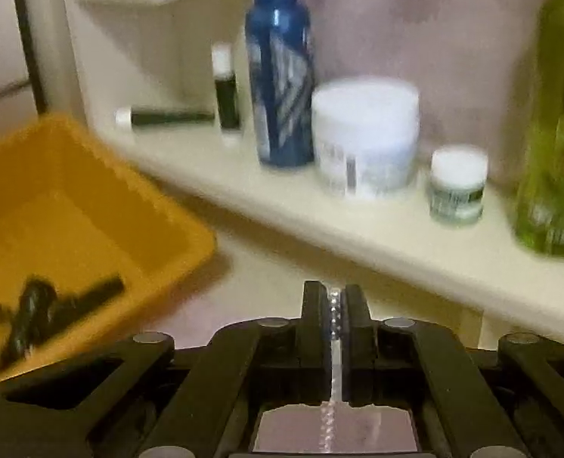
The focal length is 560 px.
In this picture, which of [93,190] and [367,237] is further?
[93,190]

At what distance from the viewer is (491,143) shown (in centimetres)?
32.4

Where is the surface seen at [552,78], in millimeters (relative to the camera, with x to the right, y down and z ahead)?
(129, -70, 244)

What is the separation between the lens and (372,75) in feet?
1.164

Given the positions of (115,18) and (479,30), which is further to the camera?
(115,18)

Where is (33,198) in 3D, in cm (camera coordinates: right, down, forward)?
(-22.9, -2.3, 49.1)

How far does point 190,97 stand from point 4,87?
0.270 meters

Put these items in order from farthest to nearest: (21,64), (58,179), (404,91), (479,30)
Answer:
1. (21,64)
2. (58,179)
3. (404,91)
4. (479,30)

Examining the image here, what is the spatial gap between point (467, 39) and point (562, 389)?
0.276m

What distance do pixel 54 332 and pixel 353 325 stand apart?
0.319 m

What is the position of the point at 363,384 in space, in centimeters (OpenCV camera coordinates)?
(1.3, 2.6, 9.2)

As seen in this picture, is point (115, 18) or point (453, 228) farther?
point (115, 18)

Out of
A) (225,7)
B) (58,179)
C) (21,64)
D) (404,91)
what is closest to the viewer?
(404,91)

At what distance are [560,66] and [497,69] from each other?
0.212 feet

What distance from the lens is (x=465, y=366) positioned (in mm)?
80

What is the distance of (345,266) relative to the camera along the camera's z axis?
1.521 ft

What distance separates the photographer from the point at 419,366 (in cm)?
8.5

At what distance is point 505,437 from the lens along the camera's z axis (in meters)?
0.062

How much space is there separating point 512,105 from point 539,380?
269 millimetres

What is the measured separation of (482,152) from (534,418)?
0.940 ft

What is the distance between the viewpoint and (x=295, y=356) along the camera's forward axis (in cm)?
9.7

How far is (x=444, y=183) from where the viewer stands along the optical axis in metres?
0.310

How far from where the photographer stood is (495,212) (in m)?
0.321
